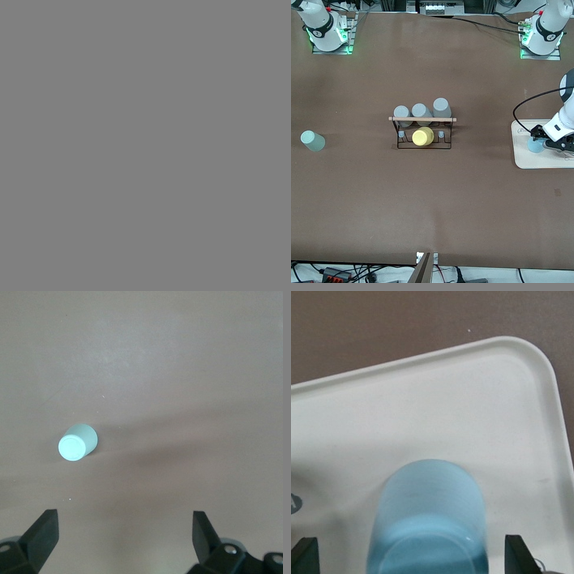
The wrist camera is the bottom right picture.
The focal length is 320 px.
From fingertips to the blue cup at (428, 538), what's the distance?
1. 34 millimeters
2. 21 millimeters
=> 1
